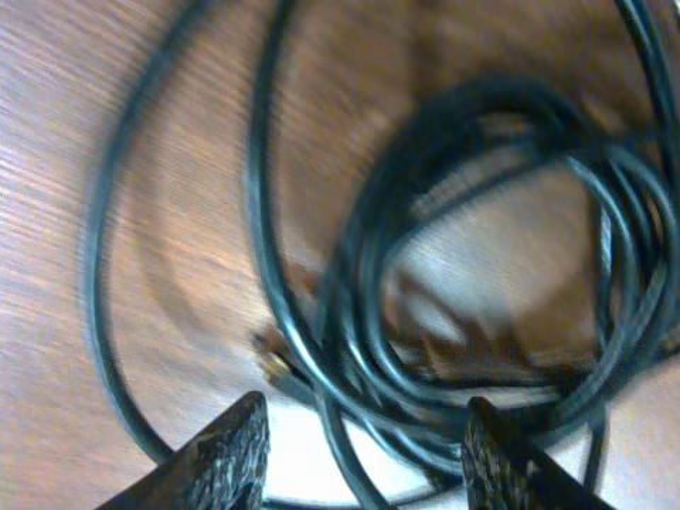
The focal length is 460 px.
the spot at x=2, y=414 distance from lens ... 15.9 centimetres.
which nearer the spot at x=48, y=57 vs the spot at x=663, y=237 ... The spot at x=48, y=57.
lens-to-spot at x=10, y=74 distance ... 10.9 centimetres.
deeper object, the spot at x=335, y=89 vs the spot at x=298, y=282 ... The spot at x=298, y=282.
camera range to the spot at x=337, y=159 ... 12.7 centimetres.
